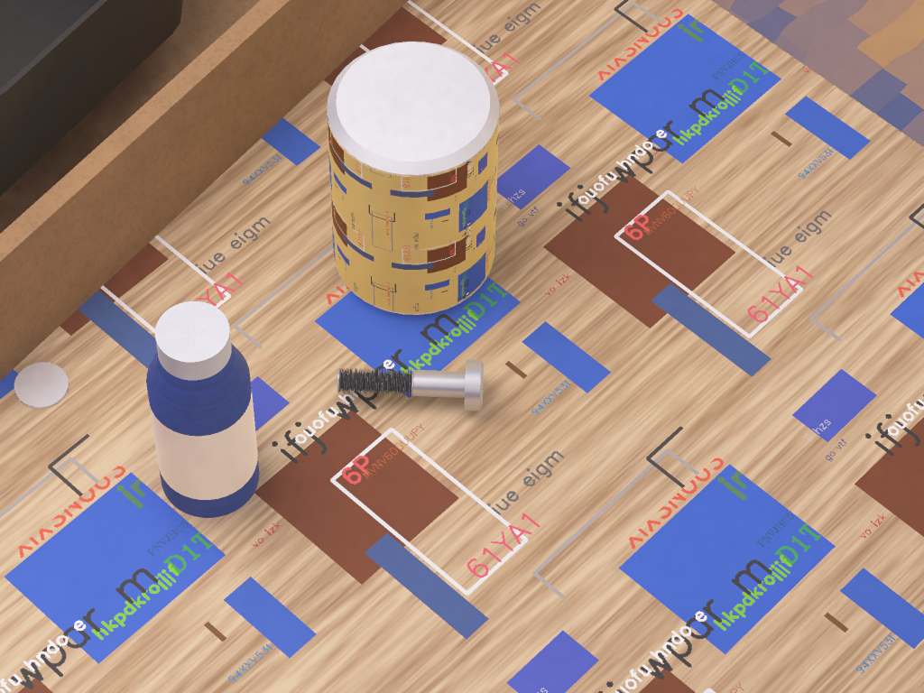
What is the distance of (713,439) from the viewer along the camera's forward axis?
120.5cm

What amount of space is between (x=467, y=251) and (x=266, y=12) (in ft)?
0.481

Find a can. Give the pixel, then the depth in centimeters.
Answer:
(413, 176), 115.4 centimeters

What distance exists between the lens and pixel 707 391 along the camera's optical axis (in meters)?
1.220

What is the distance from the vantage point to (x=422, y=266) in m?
1.207

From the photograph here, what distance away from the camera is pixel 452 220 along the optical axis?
1186 millimetres

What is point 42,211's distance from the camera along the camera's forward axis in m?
1.179

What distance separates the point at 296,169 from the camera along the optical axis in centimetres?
128.9

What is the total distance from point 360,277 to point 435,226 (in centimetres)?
5.9

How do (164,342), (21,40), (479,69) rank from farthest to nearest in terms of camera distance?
(21,40), (479,69), (164,342)

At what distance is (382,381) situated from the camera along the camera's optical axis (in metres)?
1.201

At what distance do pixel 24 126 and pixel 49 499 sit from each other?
0.162m

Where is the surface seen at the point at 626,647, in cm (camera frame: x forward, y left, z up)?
(114.6, -6.9, -12.6)

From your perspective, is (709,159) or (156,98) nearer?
(156,98)

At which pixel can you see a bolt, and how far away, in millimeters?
[420,383], 1201 millimeters

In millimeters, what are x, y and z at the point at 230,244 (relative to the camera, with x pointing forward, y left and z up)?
(1263, 107, 47)

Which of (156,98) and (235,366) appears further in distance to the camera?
(156,98)

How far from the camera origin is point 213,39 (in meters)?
1.330

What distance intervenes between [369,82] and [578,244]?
0.145 meters
